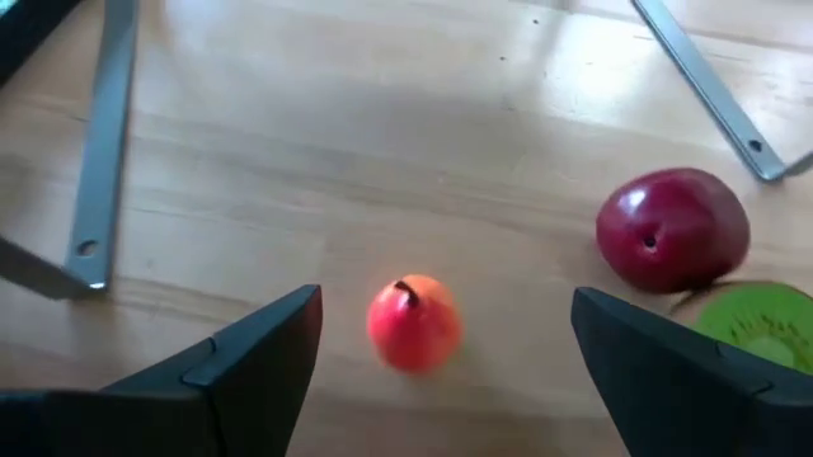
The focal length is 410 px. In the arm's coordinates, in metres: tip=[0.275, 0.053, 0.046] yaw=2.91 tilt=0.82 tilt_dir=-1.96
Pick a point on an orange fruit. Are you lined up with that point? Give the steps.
Orange fruit: at (413, 323)
Going straight down, the gripper lands at: (429, 322)
Error right in the picture ~ -0.005 m
Error up in the picture ~ -0.001 m
Picture right, in the arm's axes = (cos(yaw), sin(yaw)) = (cos(2.91), sin(2.91)) = (-0.973, 0.230)
Picture up, in the arm's axes = (-sin(yaw), cos(yaw)) = (-0.230, -0.973)
Move = error right * picture right + error up * picture up = -0.005 * (-0.973, 0.230) + (-0.001) * (-0.230, -0.973) = (0.005, 0.000) m
Goal = tip + move = (0.275, 0.053) + (0.005, 0.000) = (0.280, 0.053) m
Length of the move = sqrt(0.005**2 + 0.000**2) = 0.005 m
Lined up (within 0.02 m)? 0.005 < 0.02, so yes
